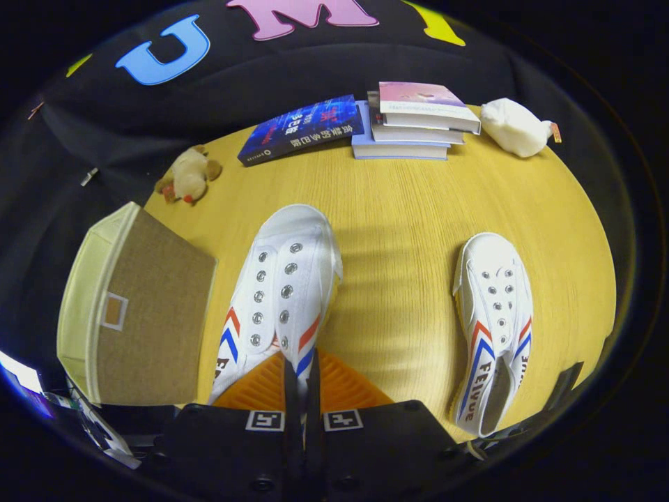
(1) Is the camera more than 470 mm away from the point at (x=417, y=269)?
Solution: No.
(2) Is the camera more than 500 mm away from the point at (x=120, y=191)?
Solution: Yes.
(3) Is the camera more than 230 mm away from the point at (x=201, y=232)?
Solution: Yes.
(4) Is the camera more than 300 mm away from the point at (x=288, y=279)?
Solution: No.
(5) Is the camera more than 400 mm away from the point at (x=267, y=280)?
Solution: No.
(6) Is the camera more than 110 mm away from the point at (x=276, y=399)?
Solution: No.
